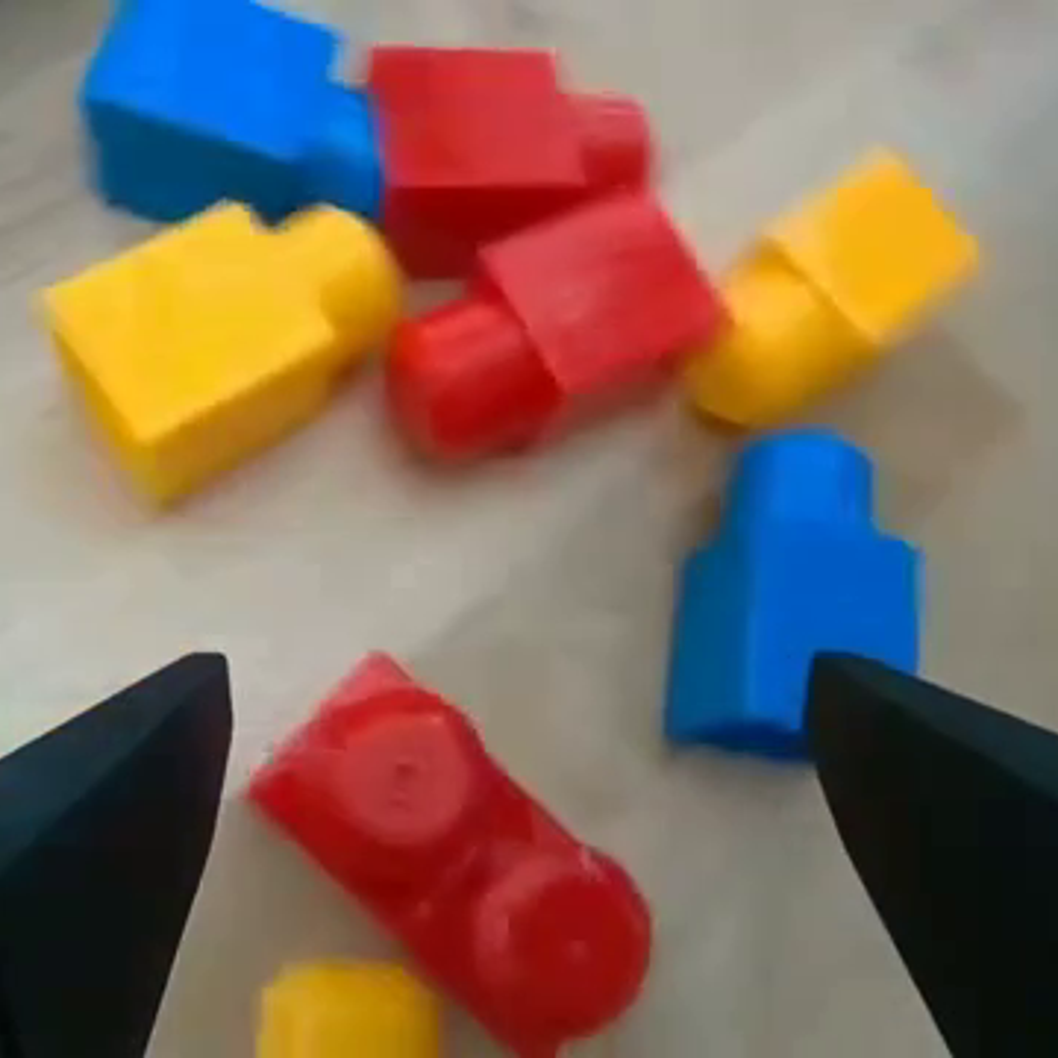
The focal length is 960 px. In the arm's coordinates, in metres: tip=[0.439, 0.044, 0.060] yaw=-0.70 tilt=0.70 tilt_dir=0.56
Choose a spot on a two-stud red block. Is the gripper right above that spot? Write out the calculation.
Two-stud red block: at (515, 909)
Going straight down, the gripper lands at: (436, 736)
Gap right in the image ≈ 0.011 m
Gap up in the image ≈ -0.024 m
Image right, in the arm's axes = (cos(yaw), sin(yaw)) = (cos(-0.70), sin(-0.70)) = (0.765, -0.644)
Image up, in the arm's axes = (-sin(yaw), cos(yaw)) = (0.644, 0.765)
Move = gap right * image right + gap up * image up = 0.011 * (0.765, -0.644) + (-0.024) * (0.644, 0.765) = (-0.007, -0.025) m
Target = tip + move = (0.439, 0.044) + (-0.007, -0.025) = (0.432, 0.019) m
Length of the move = sqrt((-0.007)^2 + (-0.025)^2) = 0.026 m
Lined up (within 0.02 m)? 0.026 >= 0.02, so no
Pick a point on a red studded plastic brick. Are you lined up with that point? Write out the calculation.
Red studded plastic brick: at (504, 145)
Going straight down, the gripper lands at: (436, 736)
Gap right in the image ≈ 0.012 m
Gap up in the image ≈ 0.105 m
Image right, in the arm's axes = (cos(yaw), sin(yaw)) = (cos(-0.70), sin(-0.70)) = (0.765, -0.644)
Image up, in the arm's axes = (-sin(yaw), cos(yaw)) = (0.644, 0.765)
Move = gap right * image right + gap up * image up = 0.012 * (0.765, -0.644) + 0.105 * (0.644, 0.765) = (0.077, 0.073) m
Target = tip + move = (0.439, 0.044) + (0.077, 0.073) = (0.516, 0.117) m
Length of the move = sqrt(0.077^2 + 0.073^2) = 0.106 m
Lined up (within 0.02 m)? 0.106 >= 0.02, so no
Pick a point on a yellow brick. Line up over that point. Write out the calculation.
Yellow brick: at (210, 327)
Going straight down, the gripper lands at: (436, 736)
Gap right in the image ≈ -0.036 m
Gap up in the image ≈ 0.063 m
Image right, in the arm's axes = (cos(yaw), sin(yaw)) = (cos(-0.70), sin(-0.70)) = (0.765, -0.644)
Image up, in the arm's axes = (-sin(yaw), cos(yaw)) = (0.644, 0.765)
Move = gap right * image right + gap up * image up = -0.036 * (0.765, -0.644) + 0.063 * (0.644, 0.765) = (0.013, 0.071) m
Target = tip + move = (0.439, 0.044) + (0.013, 0.071) = (0.452, 0.115) m
Length of the move = sqrt(0.013^2 + 0.071^2) = 0.072 m
Lined up already (within 0.02 m)? 0.072 >= 0.02, so no
